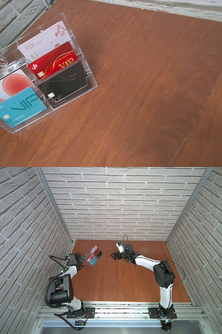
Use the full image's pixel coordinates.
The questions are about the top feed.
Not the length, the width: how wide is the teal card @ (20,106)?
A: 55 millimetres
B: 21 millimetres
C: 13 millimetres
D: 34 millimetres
A

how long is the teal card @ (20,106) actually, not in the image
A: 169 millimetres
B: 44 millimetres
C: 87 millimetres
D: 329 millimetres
C

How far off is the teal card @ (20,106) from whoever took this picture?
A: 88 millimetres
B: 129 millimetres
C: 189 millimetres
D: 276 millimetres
D

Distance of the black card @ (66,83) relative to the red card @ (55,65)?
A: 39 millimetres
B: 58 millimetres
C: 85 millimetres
A

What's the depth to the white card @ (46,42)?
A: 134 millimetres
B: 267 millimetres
B

